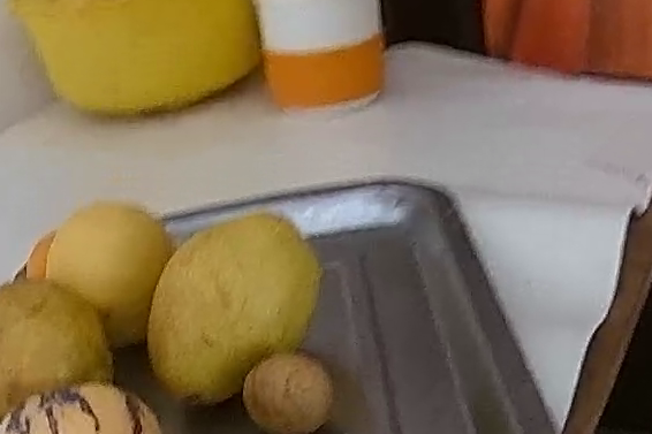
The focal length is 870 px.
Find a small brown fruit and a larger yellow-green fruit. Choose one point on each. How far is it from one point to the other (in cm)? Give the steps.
Small brown fruit: at (290, 387), depth ~ 26.2 cm
Larger yellow-green fruit: at (239, 292), depth ~ 27.7 cm
Offset in the image plane ~ 3.4 cm
Depth offset = 27.7 - 26.2 = 1.5 cm
Straight-line distance = sqrt(offset in the image plane**2 + depth offset**2) = sqrt(3.4**2 + 1.5**2) = 3.7 cm
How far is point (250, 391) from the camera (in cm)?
26.7
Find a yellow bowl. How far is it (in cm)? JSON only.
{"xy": [123, 38], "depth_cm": 52.4}
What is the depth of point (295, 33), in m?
0.52
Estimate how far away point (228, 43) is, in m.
0.57
